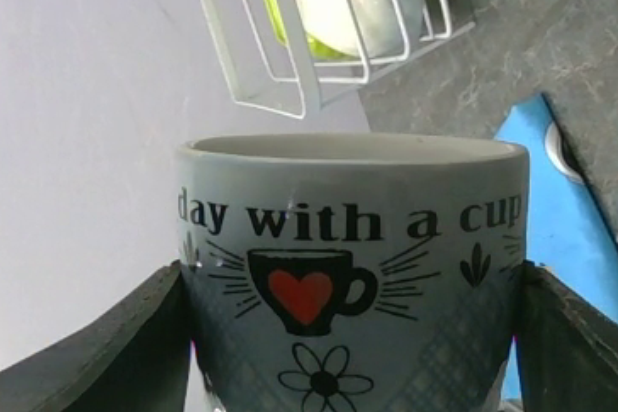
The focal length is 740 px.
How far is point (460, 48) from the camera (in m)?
0.457
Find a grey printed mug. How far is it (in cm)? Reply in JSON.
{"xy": [350, 231], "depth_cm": 11.4}
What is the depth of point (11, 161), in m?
0.696
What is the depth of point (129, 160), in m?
0.726
